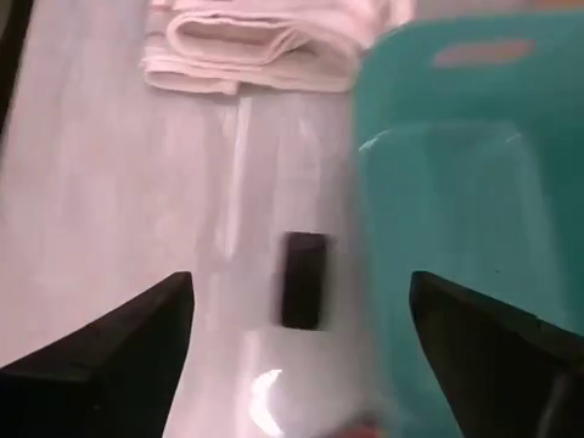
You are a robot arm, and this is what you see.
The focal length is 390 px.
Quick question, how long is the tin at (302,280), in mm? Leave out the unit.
77
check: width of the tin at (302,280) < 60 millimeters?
Yes.
